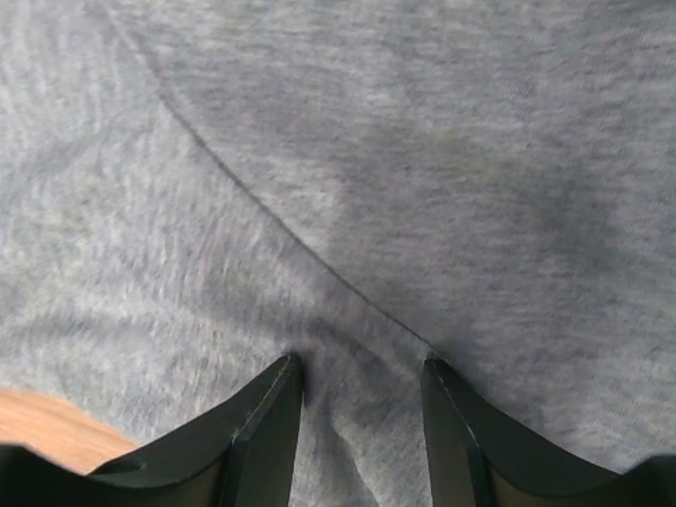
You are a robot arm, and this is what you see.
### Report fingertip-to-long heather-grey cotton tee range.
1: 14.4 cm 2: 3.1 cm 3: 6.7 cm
3

